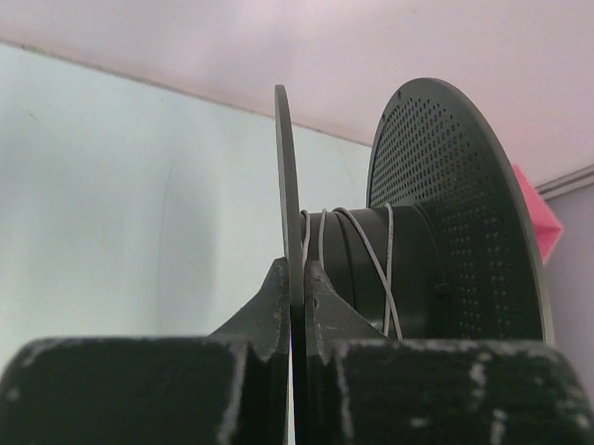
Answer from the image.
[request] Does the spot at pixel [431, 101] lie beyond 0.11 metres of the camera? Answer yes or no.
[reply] Yes.
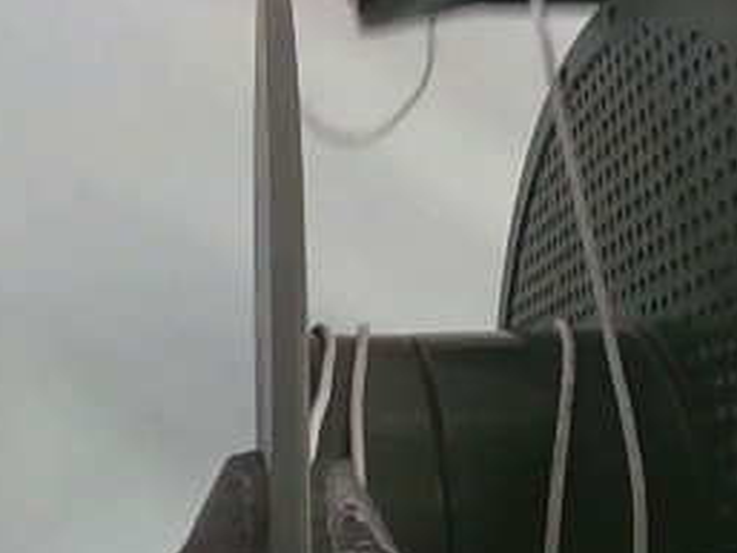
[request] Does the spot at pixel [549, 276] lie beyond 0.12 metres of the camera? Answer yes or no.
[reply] Yes.
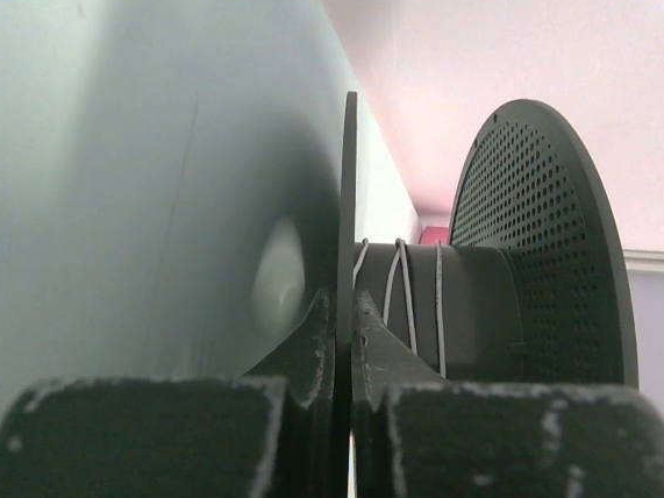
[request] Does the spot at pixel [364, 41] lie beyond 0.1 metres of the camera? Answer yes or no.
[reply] Yes.
